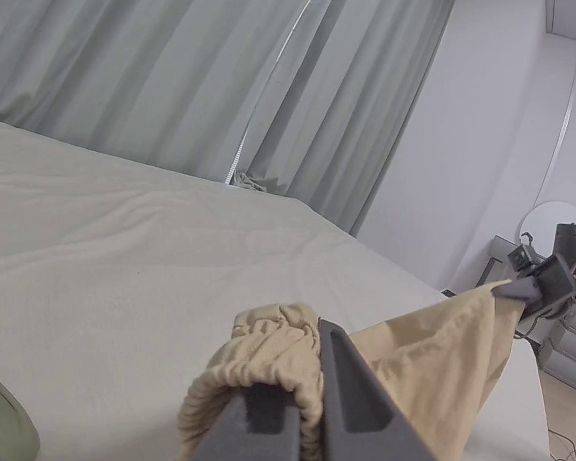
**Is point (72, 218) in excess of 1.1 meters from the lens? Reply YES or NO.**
NO

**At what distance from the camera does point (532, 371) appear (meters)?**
0.65

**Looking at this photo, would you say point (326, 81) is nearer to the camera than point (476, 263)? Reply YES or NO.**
YES

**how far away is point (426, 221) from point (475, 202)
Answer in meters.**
0.40

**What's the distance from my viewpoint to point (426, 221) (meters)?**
2.03

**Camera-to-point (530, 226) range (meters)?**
1.93

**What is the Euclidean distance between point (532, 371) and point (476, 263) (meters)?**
1.80

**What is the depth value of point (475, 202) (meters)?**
1.84

